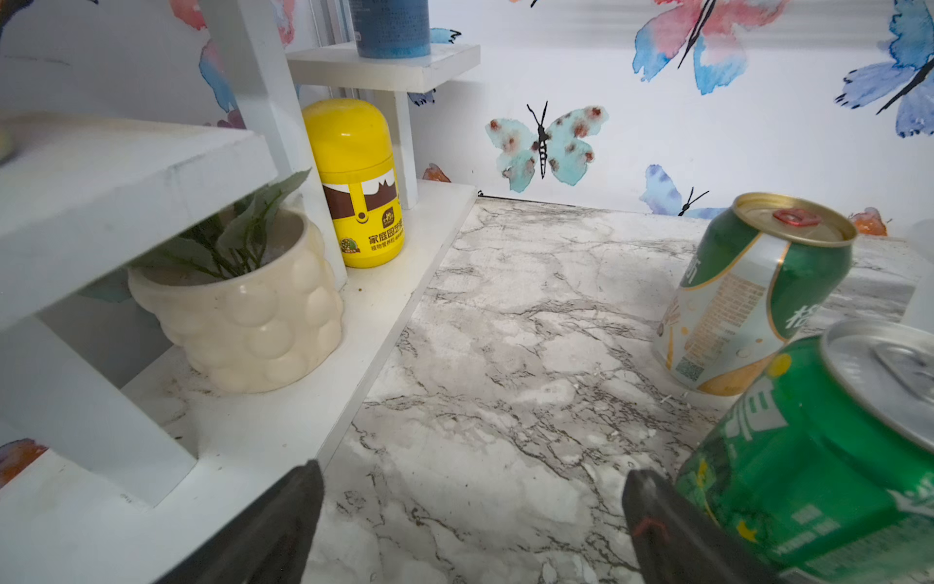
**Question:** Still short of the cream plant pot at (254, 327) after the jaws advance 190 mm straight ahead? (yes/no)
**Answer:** no

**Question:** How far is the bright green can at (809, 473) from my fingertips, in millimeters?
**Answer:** 110 mm

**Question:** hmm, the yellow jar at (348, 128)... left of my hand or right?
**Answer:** left

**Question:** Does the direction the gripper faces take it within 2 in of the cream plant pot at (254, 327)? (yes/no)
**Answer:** no

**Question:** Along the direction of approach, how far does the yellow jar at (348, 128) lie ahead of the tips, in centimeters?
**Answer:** 20.7 cm

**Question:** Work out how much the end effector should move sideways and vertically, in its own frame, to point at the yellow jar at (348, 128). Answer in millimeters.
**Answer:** 91 mm left, 83 mm up

